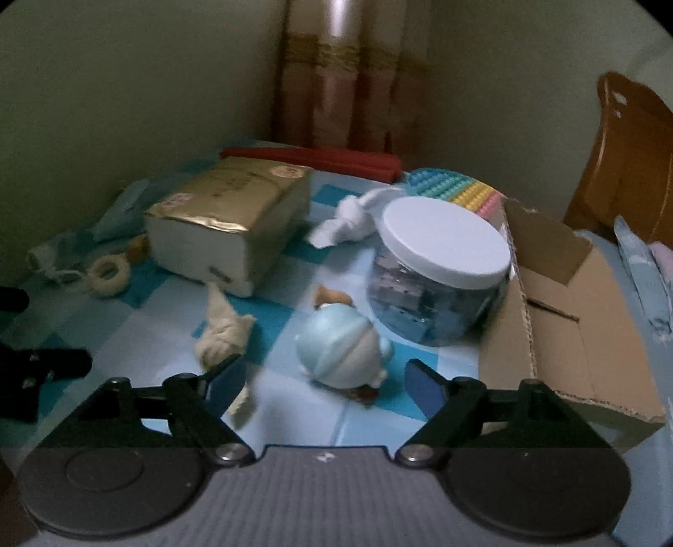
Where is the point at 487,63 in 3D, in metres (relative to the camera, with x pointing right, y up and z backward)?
(0.528, 0.744, -0.732)

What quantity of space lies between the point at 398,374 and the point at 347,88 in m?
0.497

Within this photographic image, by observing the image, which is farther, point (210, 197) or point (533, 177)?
point (533, 177)

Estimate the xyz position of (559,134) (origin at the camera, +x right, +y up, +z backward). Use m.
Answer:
(0.799, 0.534, -0.760)

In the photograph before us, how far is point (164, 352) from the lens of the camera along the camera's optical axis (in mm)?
182

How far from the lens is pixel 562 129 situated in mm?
745

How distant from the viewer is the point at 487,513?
0.038m

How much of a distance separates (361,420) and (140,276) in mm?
205

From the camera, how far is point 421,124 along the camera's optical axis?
37.81 inches

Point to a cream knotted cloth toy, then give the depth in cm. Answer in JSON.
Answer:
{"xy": [221, 333], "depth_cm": 17.1}

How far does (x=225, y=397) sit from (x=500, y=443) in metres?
0.100

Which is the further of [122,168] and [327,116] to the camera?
[327,116]

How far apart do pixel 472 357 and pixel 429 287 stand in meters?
0.072

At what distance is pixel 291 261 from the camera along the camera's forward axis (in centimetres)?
26.6

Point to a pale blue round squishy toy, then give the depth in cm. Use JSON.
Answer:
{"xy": [337, 349], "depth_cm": 15.6}

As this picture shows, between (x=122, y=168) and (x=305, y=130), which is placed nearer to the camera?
(x=122, y=168)

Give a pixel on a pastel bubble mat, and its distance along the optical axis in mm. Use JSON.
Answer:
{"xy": [454, 189], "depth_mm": 423}

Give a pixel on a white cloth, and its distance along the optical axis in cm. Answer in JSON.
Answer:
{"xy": [349, 221], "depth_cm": 27.6}

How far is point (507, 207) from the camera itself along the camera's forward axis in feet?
0.880

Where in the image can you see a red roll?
(311, 160)

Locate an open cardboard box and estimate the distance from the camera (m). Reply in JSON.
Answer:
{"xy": [560, 320], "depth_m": 0.247}

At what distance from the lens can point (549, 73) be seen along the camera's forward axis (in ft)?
2.150

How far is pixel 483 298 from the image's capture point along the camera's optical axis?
0.618 ft
